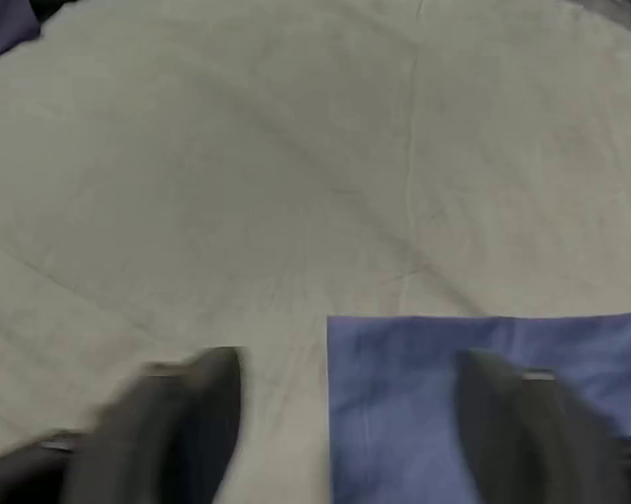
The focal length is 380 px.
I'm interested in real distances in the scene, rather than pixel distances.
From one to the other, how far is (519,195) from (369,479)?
210mm

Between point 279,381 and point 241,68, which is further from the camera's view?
point 241,68

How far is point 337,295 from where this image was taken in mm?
201

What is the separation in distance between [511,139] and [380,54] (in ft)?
0.479

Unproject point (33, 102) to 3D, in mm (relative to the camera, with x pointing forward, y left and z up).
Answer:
(253, 246, 114)

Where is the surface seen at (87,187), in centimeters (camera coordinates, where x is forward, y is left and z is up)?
(21.9, 15.0, 3.6)

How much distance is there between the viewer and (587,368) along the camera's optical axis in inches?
6.42

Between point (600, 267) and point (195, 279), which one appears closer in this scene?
point (195, 279)

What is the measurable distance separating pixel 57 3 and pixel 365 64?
385mm

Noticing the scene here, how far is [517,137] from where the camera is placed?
0.278m

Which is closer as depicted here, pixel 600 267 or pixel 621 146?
pixel 600 267

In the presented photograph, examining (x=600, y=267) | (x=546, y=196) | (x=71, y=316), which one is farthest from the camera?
(x=546, y=196)

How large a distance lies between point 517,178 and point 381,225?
12.1 cm

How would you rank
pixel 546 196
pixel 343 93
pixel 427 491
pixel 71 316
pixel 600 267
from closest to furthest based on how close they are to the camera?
pixel 427 491, pixel 71 316, pixel 600 267, pixel 546 196, pixel 343 93

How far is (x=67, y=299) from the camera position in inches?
7.24

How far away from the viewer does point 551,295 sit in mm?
209

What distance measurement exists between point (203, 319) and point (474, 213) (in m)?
0.178

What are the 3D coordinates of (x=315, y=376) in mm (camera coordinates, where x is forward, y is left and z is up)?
(180, 1, -61)

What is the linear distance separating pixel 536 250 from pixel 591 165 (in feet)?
0.434

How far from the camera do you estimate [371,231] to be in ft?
0.728

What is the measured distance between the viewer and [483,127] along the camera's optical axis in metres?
0.279

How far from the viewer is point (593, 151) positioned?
283 millimetres

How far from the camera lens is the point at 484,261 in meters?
0.218
